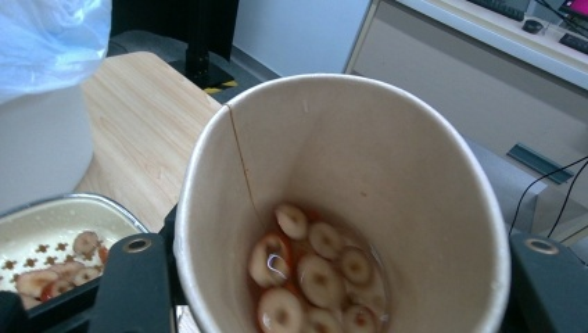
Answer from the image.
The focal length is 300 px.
**Question:** Less than 5 centimetres between the lens and point (340, 156)?
**Answer:** No

**Question:** How far does the camera sit from point (472, 286)? (in cm) Reply in plain English.
**Answer:** It's about 6.8 centimetres away.

**Question:** Going by depth from the camera, is point (524, 167) the nearer one relative to point (201, 124)?
**Answer:** No

**Question:** Work out how far point (54, 97) is from the camera's viewpoint. (in cm) Reply in plain English.
**Answer:** 27.8 centimetres from the camera.

**Question:** Going by depth from the camera, is point (194, 79) the nearer one relative to point (147, 72)?
**Answer:** No

**Question:** Measure point (472, 286) to point (524, 167), straight line. (in cm) Reply in plain English.
**Answer:** Straight line: 144.1 centimetres.

